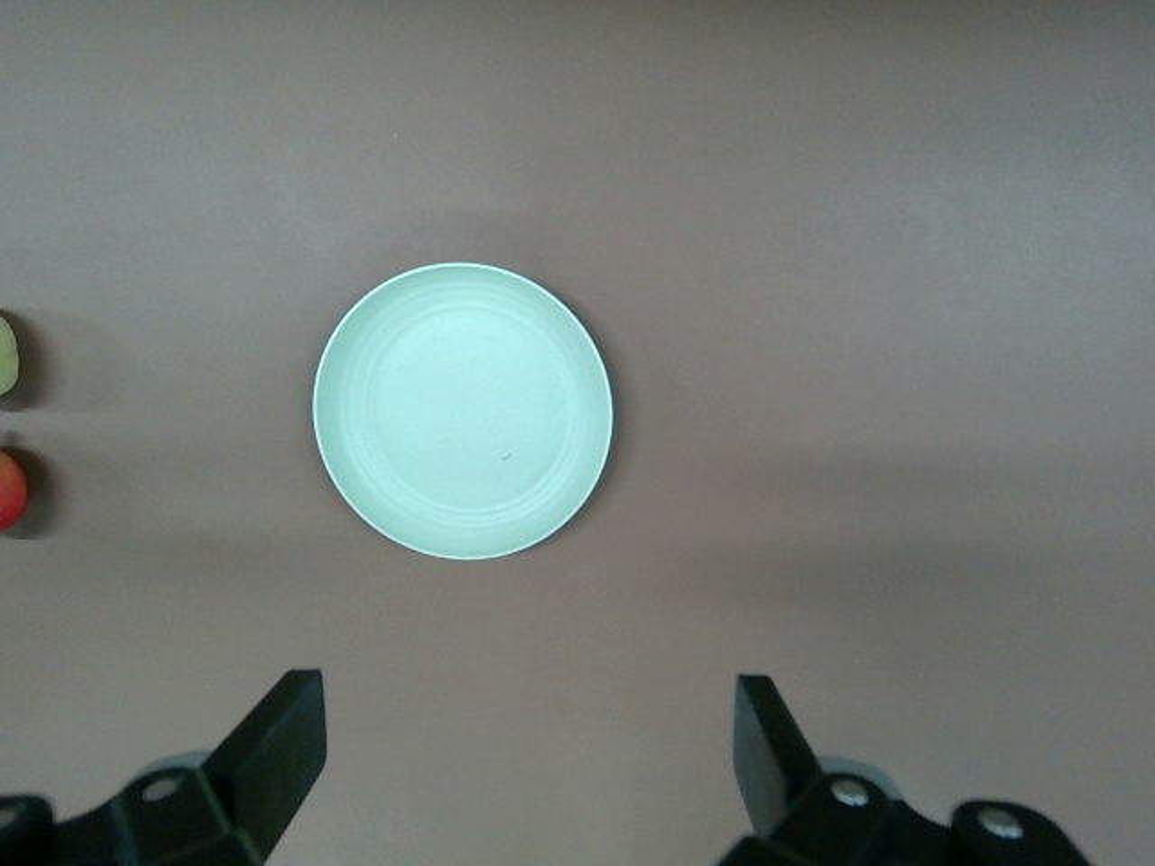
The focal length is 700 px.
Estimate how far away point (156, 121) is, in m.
0.521
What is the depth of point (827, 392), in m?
0.540
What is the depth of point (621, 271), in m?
0.529
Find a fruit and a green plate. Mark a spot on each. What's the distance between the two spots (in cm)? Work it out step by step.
Fruit: at (13, 482), depth ~ 53.8 cm
Green plate: at (462, 405), depth ~ 54.2 cm
Difference across the image ~ 35.5 cm
Depth difference = 54.2 - 53.8 = 0.4 cm
Total distance = sqrt(difference across the image**2 + depth difference**2) = sqrt(35.5**2 + 0.4**2) = 35.5 cm
